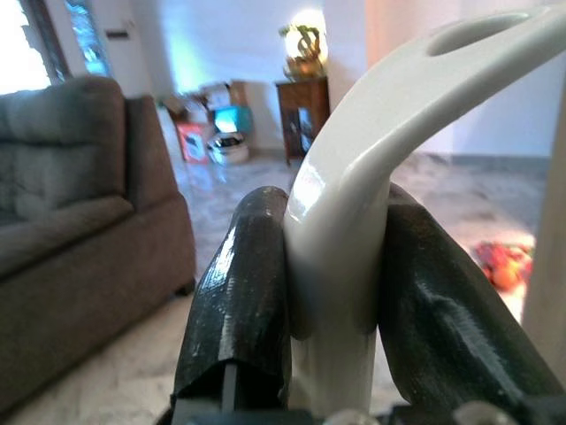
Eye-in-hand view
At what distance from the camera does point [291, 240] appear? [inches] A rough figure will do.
3 in
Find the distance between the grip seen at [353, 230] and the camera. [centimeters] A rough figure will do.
6 cm
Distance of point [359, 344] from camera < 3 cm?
no
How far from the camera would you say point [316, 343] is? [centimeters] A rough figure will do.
8 cm
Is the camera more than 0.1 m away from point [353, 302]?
no
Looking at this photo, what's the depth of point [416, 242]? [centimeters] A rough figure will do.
7 cm
